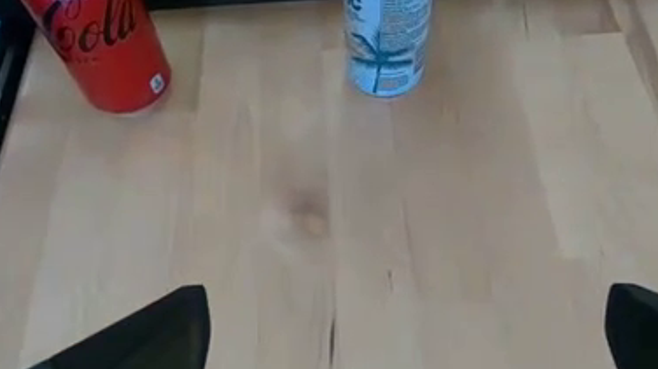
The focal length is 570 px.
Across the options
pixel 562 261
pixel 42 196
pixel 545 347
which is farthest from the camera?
pixel 42 196

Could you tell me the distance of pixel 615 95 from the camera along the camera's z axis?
41.0 centimetres

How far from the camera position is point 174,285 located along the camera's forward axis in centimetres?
35.2

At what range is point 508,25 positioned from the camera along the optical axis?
0.454 meters

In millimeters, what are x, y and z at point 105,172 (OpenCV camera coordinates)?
(-154, -8, 402)

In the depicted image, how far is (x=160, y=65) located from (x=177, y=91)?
3.0 cm

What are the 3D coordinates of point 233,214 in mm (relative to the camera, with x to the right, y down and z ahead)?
(-62, 20, 377)

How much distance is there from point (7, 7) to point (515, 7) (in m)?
0.411

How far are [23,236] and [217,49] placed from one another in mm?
196

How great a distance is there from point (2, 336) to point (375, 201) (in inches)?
9.55

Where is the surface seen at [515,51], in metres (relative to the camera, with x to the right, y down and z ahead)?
(0.144, -0.102, 0.437)

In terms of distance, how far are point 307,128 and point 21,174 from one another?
20.2cm

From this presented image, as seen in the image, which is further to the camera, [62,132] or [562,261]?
[62,132]

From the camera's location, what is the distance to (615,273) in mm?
337

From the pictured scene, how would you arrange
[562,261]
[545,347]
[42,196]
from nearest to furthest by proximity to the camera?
[545,347], [562,261], [42,196]

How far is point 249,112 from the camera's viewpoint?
0.421 m

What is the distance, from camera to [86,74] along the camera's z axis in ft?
1.257

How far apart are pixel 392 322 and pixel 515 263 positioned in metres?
0.086

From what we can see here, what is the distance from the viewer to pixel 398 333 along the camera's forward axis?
12.88 inches

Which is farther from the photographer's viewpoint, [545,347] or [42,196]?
[42,196]

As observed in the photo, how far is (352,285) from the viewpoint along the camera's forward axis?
344 mm

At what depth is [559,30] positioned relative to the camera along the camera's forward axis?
447 millimetres
